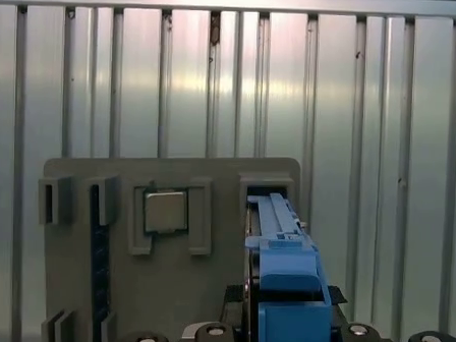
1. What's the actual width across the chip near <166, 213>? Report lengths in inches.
1.3 in.
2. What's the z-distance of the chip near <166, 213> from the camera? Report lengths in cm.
31.6 cm.
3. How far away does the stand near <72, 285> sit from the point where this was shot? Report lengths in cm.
32.6 cm.
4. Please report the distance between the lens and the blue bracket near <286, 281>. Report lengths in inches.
4.7 in.
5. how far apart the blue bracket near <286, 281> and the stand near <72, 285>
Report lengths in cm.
26.9 cm.
